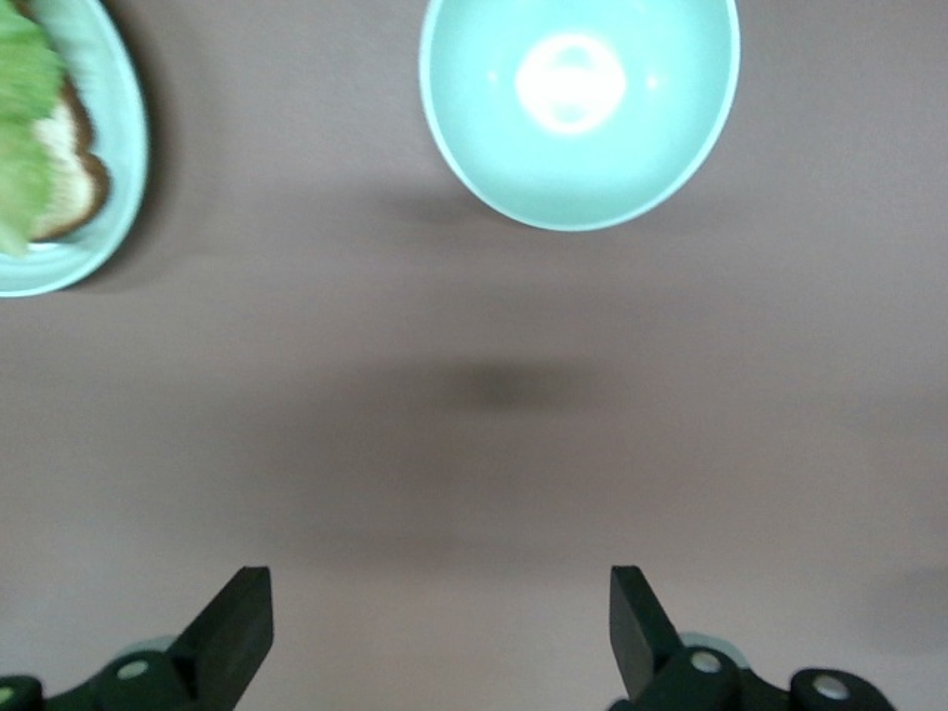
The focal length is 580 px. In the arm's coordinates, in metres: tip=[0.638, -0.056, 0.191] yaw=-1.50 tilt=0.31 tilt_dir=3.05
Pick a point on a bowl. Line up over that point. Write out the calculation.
Bowl: at (578, 105)
Going straight down, the gripper lands at: (476, 339)
Gap right in the image ~ 0.055 m
Gap up in the image ~ 0.127 m
Image right, in the arm's axes = (cos(yaw), sin(yaw)) = (cos(-1.50), sin(-1.50)) = (0.071, -0.997)
Image up, in the arm's axes = (-sin(yaw), cos(yaw)) = (0.997, 0.071)
Move = gap right * image right + gap up * image up = 0.055 * (0.071, -0.997) + 0.127 * (0.997, 0.071) = (0.131, -0.046) m
New position = tip + move = (0.638, -0.056) + (0.131, -0.046) = (0.769, -0.102) m
Length of the move = sqrt(0.131**2 + (-0.046)**2) = 0.139 m
Lined up to begin with (within 0.02 m)? 0.139 >= 0.02, so no
